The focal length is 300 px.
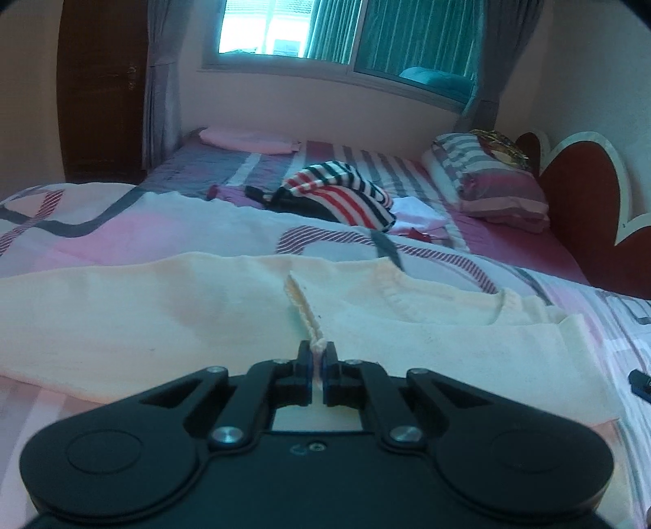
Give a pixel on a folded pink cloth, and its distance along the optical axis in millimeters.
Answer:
(248, 140), 1358 millimeters

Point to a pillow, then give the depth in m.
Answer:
[492, 179], 1.115 m

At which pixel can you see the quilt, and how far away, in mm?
(81, 232), 252 mm

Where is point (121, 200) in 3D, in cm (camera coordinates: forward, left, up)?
(31.8, 24.8, 9.5)

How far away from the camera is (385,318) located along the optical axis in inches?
9.72

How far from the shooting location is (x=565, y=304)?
1.060ft

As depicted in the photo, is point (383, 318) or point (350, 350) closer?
point (350, 350)

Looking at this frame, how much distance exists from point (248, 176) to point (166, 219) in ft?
2.872

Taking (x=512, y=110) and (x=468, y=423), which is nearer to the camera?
(x=468, y=423)

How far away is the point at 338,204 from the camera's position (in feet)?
2.413

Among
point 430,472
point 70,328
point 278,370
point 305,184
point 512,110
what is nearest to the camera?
point 430,472

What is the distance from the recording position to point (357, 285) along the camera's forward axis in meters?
0.272

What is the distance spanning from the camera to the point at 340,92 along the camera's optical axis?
1.490 metres

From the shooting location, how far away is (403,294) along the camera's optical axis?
275 mm

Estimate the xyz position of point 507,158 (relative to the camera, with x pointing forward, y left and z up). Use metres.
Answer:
(1.157, -0.891, 0.554)

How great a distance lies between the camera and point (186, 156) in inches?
47.69

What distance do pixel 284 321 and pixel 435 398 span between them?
155mm

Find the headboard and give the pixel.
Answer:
(586, 212)

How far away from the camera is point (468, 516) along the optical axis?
0.115 ft

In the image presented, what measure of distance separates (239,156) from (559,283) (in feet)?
4.276

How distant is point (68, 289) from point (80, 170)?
2.229 metres

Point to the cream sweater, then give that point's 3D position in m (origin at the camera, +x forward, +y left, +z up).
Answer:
[162, 321], at (0.196, 0.111, -0.032)
